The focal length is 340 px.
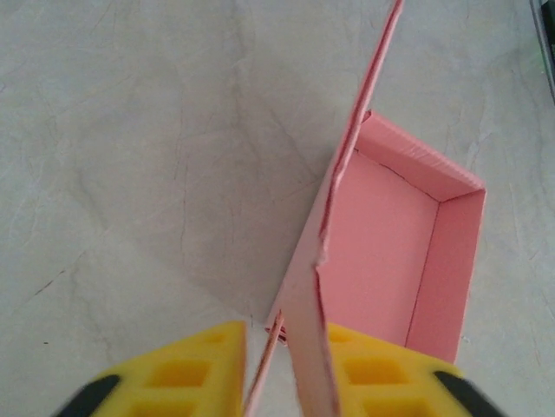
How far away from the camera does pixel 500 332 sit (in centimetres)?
26.7

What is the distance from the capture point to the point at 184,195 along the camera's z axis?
0.721 ft

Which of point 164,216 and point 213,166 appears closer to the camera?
point 164,216

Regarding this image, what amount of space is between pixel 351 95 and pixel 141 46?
0.17m

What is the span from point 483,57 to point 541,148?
117 millimetres

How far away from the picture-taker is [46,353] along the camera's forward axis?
0.562 feet

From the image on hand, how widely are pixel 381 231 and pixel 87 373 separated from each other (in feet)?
0.67

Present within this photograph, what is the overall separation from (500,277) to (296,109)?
0.22 metres

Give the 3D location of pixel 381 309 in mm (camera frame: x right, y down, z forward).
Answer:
(75, 69, 233)

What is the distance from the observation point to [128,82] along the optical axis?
23.2 cm

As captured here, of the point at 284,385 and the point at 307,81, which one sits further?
the point at 307,81

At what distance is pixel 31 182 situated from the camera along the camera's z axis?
0.19m

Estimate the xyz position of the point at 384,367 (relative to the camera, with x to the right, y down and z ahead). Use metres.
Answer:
(0.023, 0.032, 0.069)

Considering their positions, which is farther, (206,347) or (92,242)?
(92,242)

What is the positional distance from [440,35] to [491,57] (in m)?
0.07

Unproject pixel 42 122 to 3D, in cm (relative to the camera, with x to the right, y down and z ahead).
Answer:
(-14.0, -5.3, 20.6)

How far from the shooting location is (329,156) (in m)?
0.27

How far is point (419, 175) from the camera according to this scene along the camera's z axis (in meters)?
0.25

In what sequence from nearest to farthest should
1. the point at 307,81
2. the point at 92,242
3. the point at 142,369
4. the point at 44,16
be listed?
1. the point at 142,369
2. the point at 92,242
3. the point at 44,16
4. the point at 307,81

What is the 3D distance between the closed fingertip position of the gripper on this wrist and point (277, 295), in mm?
127

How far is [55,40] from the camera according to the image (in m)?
0.22

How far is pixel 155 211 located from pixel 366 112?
5.90 inches

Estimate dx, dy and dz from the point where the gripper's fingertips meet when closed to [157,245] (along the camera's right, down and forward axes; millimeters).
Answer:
(-70, -14, 112)

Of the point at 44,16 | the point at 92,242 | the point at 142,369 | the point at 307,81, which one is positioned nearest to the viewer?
the point at 142,369

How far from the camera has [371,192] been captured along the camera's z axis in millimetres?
254

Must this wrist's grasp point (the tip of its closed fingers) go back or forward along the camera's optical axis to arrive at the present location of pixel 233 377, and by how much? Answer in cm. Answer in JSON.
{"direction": "back", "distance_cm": 3.0}

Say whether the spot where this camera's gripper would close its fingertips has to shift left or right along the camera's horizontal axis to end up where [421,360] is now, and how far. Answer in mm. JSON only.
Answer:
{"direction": "right", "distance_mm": 29}
